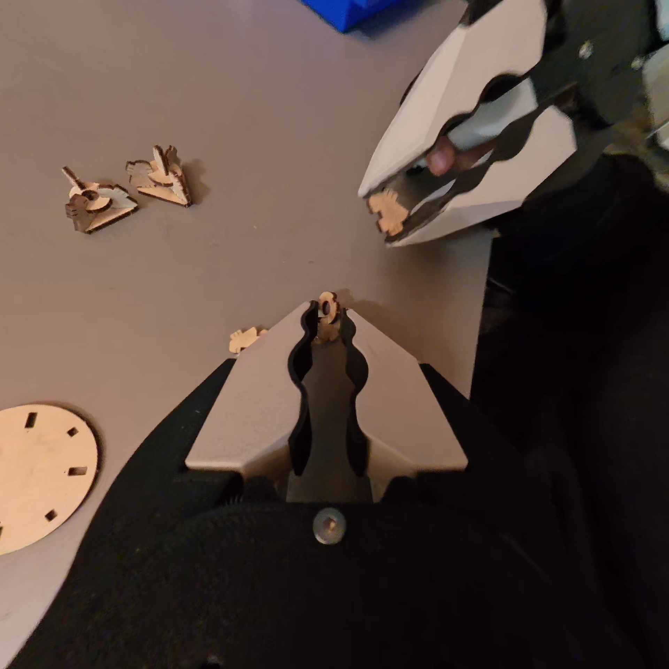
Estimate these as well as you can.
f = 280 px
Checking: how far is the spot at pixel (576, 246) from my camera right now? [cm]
Approximately 22.8 centimetres
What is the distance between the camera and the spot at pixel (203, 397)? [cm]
Approximately 8.1 centimetres
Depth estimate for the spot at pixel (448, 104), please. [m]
Approximately 0.098 metres
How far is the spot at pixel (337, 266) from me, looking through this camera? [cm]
Approximately 18.4 centimetres
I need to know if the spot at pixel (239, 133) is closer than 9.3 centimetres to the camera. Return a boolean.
False
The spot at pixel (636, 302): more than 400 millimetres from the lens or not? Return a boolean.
False
